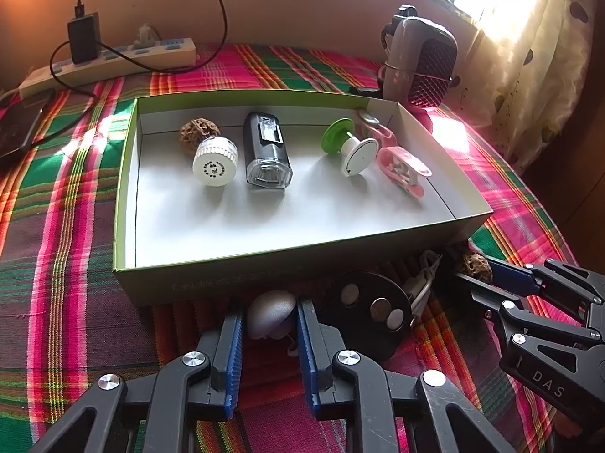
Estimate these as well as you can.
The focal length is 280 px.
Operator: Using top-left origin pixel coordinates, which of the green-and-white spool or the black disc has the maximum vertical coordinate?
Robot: the black disc
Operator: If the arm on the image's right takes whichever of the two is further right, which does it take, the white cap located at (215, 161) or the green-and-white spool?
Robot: the green-and-white spool
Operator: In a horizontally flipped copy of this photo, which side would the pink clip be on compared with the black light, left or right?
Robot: left
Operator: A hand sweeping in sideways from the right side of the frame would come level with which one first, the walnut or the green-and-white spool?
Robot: the green-and-white spool
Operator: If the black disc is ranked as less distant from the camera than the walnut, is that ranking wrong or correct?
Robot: correct
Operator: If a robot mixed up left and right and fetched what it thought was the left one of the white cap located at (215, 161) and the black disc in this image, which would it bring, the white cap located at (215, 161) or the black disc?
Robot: the black disc
